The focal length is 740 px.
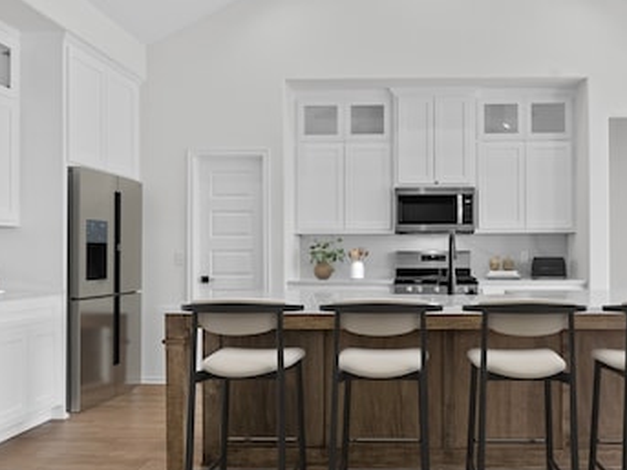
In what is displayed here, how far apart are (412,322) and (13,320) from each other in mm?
2779

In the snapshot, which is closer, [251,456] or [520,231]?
[251,456]

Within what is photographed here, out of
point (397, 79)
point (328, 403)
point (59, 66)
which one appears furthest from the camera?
point (397, 79)

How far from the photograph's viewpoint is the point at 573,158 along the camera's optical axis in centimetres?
653

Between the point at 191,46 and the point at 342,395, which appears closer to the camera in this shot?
the point at 342,395

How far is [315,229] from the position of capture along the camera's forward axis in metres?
6.76

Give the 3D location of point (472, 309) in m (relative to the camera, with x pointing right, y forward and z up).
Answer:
(0.66, 3.00, -0.31)

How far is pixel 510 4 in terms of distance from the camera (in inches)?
251

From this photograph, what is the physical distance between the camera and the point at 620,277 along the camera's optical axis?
7863mm

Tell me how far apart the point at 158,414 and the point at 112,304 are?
1.06 metres

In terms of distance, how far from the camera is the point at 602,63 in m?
6.23

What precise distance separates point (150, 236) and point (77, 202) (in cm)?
135

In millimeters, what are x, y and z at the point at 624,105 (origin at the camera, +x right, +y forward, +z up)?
(2685, 6175, 1126)

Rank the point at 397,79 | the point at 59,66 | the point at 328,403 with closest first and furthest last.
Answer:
the point at 328,403
the point at 59,66
the point at 397,79

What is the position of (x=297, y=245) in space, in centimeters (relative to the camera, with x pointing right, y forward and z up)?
(-14, 690, -10)

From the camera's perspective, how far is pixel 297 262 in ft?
22.7

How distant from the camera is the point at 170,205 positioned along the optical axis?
6.70 m

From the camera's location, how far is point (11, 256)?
534 centimetres

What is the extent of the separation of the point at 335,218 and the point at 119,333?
208 centimetres

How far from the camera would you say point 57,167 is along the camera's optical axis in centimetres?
531

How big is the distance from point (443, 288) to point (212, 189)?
2272 millimetres

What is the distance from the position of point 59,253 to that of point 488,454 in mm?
3254
